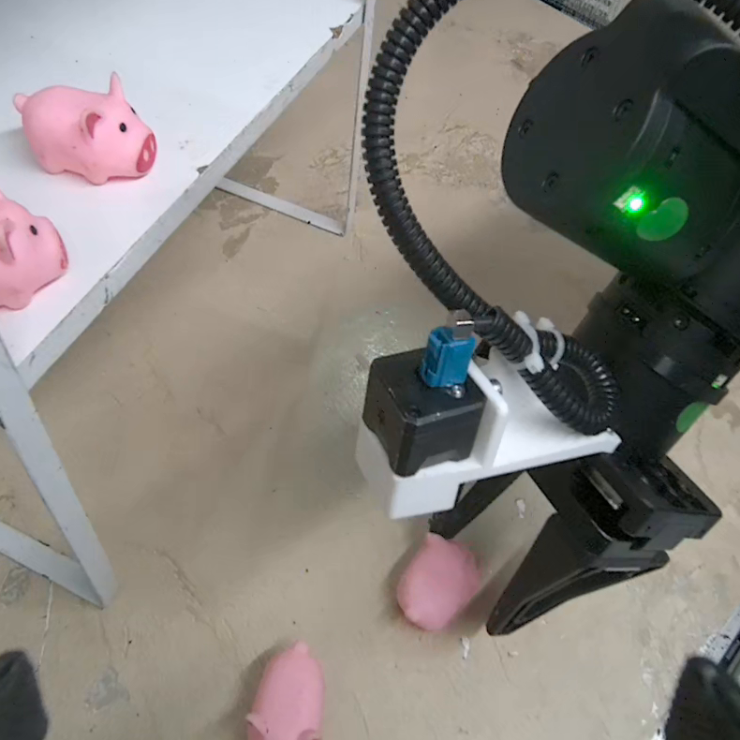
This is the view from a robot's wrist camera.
The vector from the pink plastic pig near <89, 136> to the figurine near <438, 584> has a length of 24.2 cm.
The physical width of the figurine near <438, 584> comes out to 3.4 cm.
The pink plastic pig near <89, 136> is at a depth of 22.7 cm.
From the lens, the figurine near <438, 584> is about 31.0 cm away.
